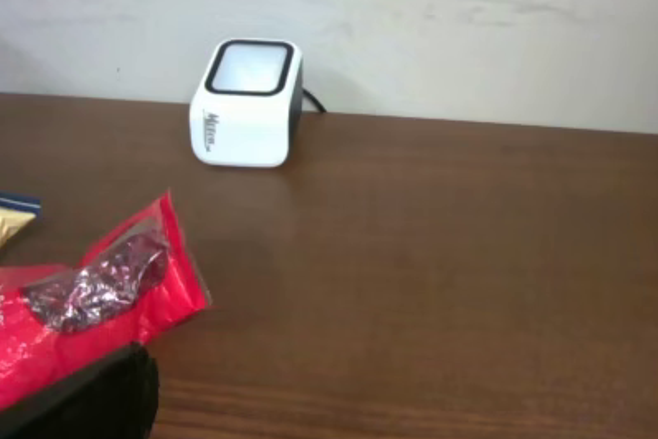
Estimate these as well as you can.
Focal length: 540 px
The side-to-side move that centers the gripper on the red snack packet is 21 cm left.
